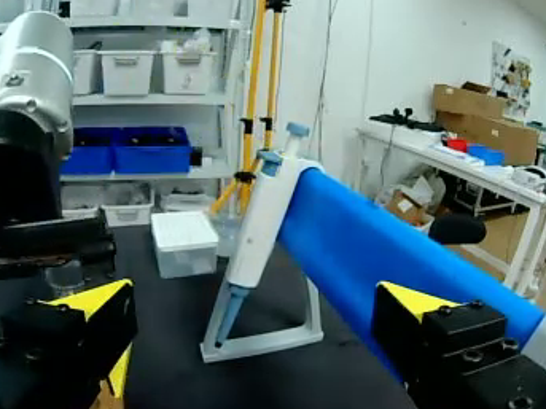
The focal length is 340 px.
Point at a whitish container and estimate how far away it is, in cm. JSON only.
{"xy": [183, 244], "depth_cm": 53.2}
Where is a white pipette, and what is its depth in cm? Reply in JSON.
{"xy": [258, 223], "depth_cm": 26.5}
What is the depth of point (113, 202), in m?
1.981
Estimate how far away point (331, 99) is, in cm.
263.5
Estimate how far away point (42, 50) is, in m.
0.252
